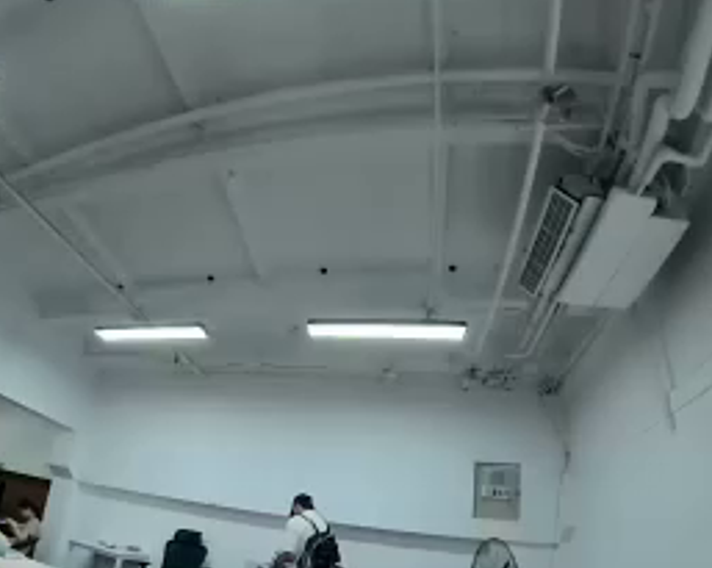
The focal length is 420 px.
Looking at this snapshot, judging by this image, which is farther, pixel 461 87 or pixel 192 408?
pixel 192 408

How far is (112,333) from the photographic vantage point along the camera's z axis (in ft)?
11.577

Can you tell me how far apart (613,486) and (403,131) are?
9.817ft

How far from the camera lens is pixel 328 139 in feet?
8.407

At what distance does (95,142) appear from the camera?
2569mm

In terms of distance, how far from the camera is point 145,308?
13.728 feet

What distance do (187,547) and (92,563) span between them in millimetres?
1400

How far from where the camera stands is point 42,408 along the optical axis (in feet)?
12.610

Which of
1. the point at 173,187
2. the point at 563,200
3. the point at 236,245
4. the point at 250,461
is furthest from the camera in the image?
the point at 250,461

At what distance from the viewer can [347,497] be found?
397.5cm

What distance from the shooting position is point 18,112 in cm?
236.1

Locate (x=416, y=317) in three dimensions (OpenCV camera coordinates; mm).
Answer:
(590, 309, 4180)

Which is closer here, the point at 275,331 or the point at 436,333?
the point at 436,333

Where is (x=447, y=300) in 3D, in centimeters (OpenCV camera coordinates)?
(82.5, 13.6, 394.4)

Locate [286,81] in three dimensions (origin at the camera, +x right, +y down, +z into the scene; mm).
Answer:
(-354, -1208, 2483)

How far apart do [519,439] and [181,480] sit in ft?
12.412

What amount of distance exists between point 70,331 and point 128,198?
2.619m

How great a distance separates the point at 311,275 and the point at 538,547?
344.5cm

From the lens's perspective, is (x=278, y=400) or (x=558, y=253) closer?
(x=558, y=253)

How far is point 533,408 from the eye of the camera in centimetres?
440.4

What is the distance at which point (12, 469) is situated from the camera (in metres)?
4.015

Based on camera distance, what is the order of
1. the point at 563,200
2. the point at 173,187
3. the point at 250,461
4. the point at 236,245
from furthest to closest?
the point at 250,461
the point at 236,245
the point at 173,187
the point at 563,200

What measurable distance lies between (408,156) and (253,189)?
1.100 m
